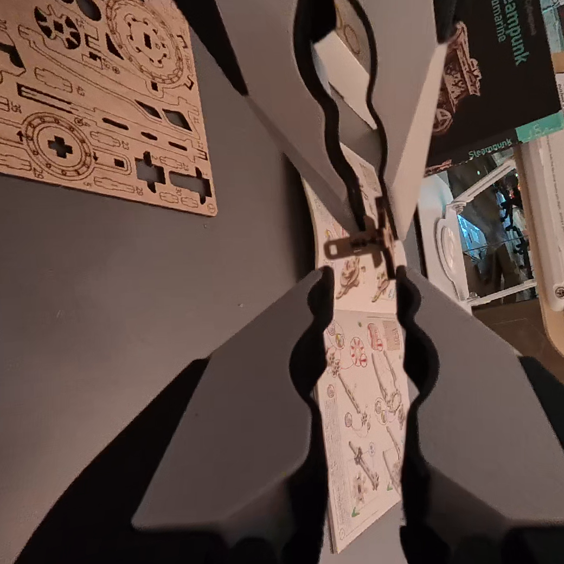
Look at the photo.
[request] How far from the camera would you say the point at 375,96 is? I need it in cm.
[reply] approximately 13.4 centimeters
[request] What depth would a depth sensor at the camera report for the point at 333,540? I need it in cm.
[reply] approximately 25.7 centimeters
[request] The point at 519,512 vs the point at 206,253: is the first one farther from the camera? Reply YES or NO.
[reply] NO
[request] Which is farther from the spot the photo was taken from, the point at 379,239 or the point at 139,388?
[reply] the point at 139,388
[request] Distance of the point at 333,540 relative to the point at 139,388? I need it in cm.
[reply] approximately 15.9 centimeters
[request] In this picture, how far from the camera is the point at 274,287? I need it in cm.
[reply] approximately 26.9 centimeters
